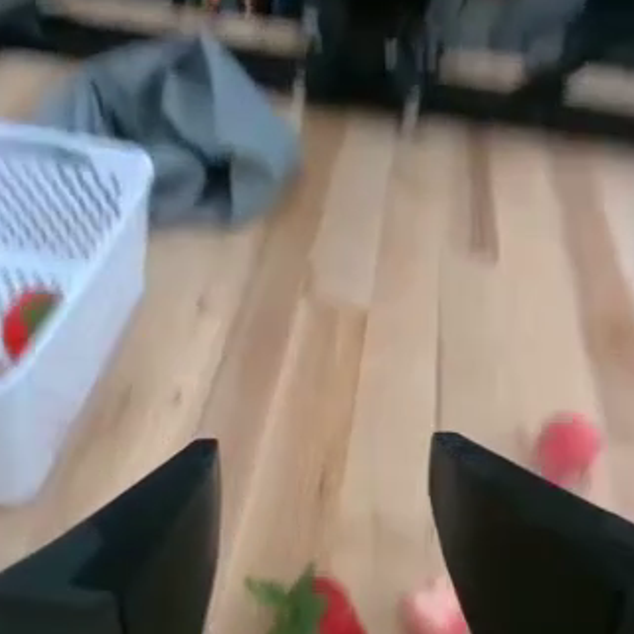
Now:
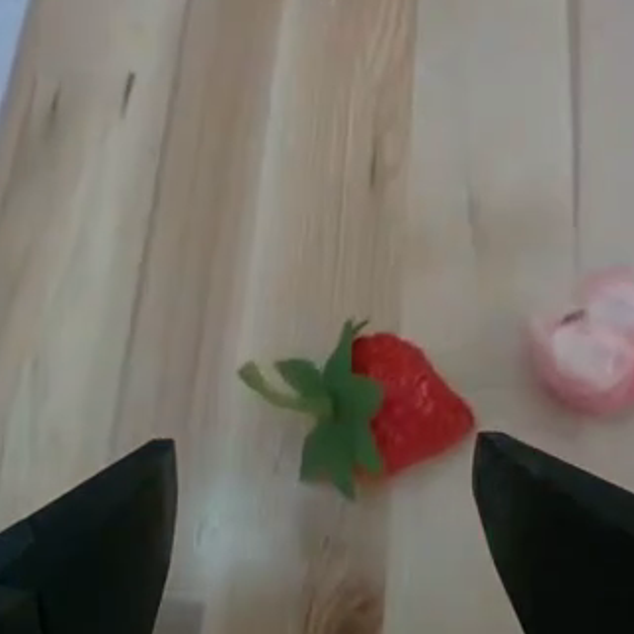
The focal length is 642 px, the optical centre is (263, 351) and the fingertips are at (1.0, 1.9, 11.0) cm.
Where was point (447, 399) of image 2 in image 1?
[357, 622]
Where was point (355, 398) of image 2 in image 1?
[310, 607]
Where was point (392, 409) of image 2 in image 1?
[329, 619]
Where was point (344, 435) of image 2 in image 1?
[298, 630]
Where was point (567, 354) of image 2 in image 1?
[423, 607]
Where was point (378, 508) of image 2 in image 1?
out of view
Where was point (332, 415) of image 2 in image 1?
[290, 619]
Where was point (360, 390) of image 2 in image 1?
[314, 602]
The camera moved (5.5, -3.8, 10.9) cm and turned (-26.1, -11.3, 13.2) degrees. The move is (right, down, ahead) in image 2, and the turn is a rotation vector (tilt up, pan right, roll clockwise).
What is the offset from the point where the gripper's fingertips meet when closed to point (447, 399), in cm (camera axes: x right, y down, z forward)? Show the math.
Same point in image 1: (357, 622)
Lens distortion: small
Corrected for the turn = (357, 622) rotated by (26.1, 11.3, -13.2) degrees = (507, 280)
Parallax in y = 280 - 399 = -119 px
Pixels from centre = 280 - 351 = -71 px
Depth = (focal length × move down - pixels from centre × move ahead) / parallax = (642 × (-3.8) - (-71) × 10.9) / (-119) = (-2439.6 - (-773.9)) / (-119) = -1665.7 / (-119) = 14.0 cm
Right of the camera = (x - centre x) × depth / focal length = (447 - 263) × 14.0 / 642 = 4.0 cm
Down from the camera = (y - centre y) × depth / focal length = (399 - 351) × 14.0 / 642 = 1.0 cm
Offset = (right, down, depth) - fingertips = (4.0, 1.0, 14.0) - (1.0, 1.9, 11.0) = (3.0, -0.9, 3.0) cm
Is that point where the fingertips would close? no
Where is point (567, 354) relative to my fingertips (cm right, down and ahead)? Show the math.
Same point in image 1: (423, 607)
Lens distortion: small
Corrected for the turn = (423, 607) rotated by (26.1, 11.3, -13.2) degrees = (576, 253)
Parallax in y = 253 - 354 = -101 px
Pixels from centre = 253 - 351 = -98 px
Depth = (focal length × move down - pixels from centre × move ahead) / parallax = (642 × (-3.8) - (-98) × 10.9) / (-101) = (-2439.6 - (-1068.2)) / (-101) = -1371.4 / (-101) = 13.6 cm
Right of the camera = (x - centre x) × depth / focal length = (567 - 263) × 13.6 / 642 = 6.4 cm
Down from the camera = (y - centre y) × depth / focal length = (354 - 351) × 13.6 / 642 = 0.1 cm
Offset = (right, down, depth) - fingertips = (6.4, 0.1, 13.6) - (1.0, 1.9, 11.0) = (5.4, -1.8, 2.6) cm
Is that point where the fingertips would close? no
